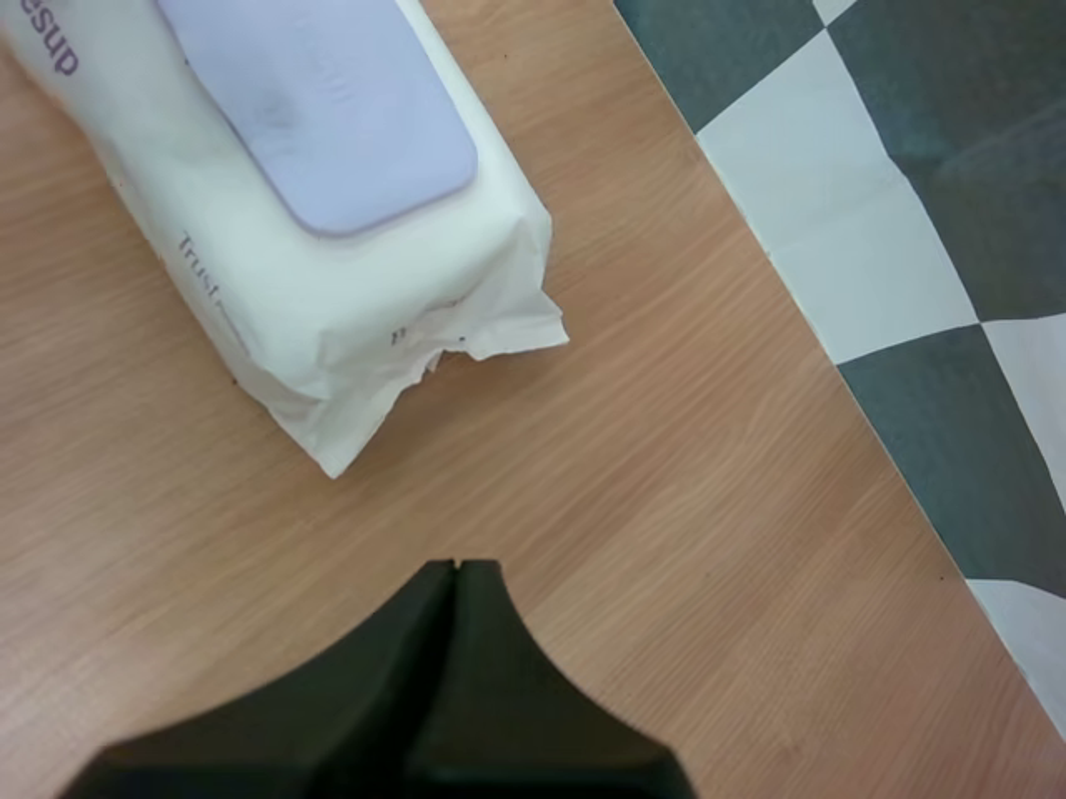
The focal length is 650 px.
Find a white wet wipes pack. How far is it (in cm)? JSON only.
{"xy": [335, 203], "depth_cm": 18.9}
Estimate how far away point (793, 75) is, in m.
0.308
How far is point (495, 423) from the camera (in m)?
0.279
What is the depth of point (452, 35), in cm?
30.4
